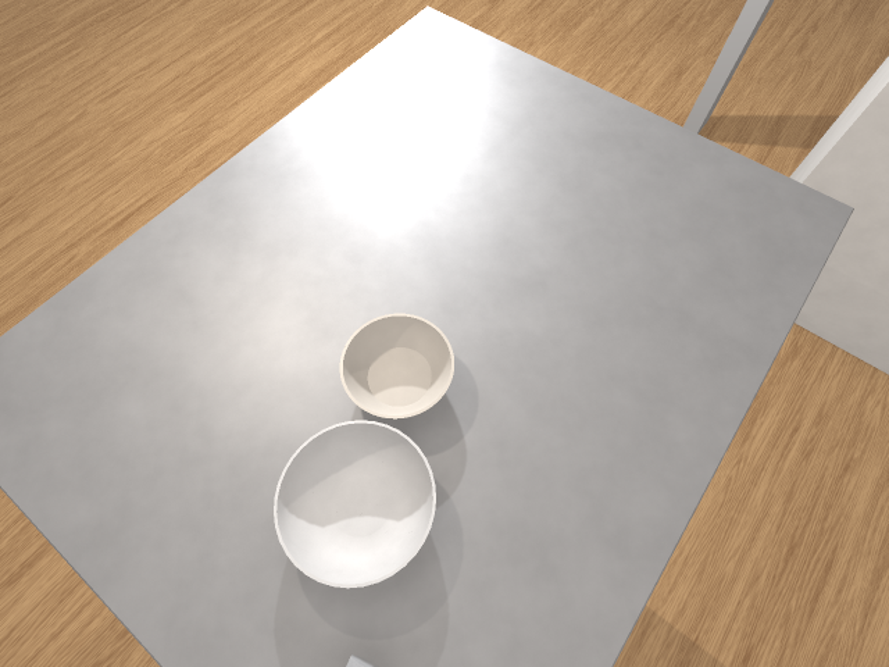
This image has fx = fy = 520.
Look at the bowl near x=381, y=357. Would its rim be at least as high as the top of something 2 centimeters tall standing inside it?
Yes
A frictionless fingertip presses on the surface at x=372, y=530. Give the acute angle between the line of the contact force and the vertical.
1 deg
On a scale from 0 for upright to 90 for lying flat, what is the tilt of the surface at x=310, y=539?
49 deg
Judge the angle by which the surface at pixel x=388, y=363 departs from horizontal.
0 deg
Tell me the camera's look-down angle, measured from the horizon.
63 deg
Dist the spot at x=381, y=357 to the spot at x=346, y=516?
18 centimeters
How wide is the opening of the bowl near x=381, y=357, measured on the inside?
12 centimeters
